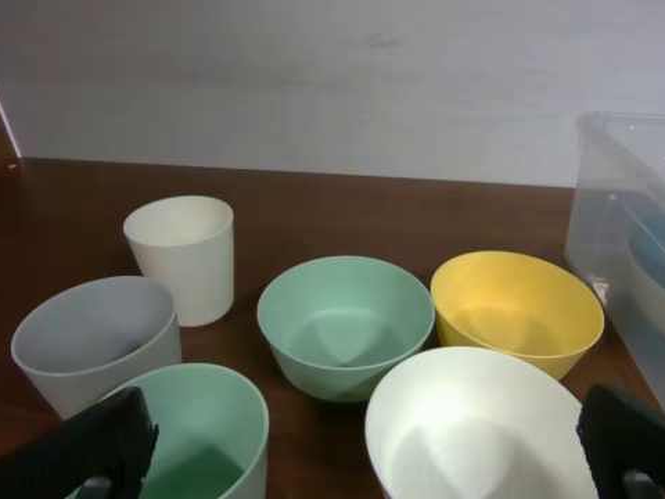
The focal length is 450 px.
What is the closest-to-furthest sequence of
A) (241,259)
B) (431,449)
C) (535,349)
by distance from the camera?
(431,449), (535,349), (241,259)

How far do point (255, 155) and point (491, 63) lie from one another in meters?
0.326

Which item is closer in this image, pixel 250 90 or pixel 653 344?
pixel 653 344

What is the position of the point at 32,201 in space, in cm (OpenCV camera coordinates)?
(-35.8, -5.7, 56.7)

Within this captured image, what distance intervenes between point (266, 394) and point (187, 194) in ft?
1.129

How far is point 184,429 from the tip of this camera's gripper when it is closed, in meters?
0.167

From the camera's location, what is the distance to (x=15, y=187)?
0.599 meters

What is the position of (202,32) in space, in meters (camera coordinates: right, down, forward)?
(-0.155, -0.262, 0.557)

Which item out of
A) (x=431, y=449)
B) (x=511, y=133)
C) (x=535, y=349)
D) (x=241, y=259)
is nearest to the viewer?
(x=431, y=449)

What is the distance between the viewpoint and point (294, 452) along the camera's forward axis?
10.64 inches

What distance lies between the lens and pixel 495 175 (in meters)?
0.588

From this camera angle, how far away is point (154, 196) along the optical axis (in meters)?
0.574

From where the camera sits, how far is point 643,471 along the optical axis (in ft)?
0.234

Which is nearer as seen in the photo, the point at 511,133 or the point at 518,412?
the point at 518,412

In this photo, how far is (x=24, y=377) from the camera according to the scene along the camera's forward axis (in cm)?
32.8

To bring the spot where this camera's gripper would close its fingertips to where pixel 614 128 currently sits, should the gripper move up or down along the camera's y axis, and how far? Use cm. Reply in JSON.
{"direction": "up", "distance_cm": 14.5}

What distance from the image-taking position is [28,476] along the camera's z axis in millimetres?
66

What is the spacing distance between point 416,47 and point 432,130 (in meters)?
0.102

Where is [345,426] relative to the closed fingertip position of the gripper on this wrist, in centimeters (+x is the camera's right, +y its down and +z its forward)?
(0.1, 7.8, 18.9)

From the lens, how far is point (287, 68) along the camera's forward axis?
1.847ft

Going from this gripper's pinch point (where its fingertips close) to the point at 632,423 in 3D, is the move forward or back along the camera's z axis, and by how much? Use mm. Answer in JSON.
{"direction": "back", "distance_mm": 21}

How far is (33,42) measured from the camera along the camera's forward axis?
1.967 ft

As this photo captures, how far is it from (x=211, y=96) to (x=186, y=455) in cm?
47.7

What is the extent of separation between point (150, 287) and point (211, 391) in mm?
88

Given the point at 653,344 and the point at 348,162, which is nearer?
the point at 653,344

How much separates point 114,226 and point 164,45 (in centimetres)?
23.8

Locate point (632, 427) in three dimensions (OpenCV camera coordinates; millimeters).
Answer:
(52, 31, 73)
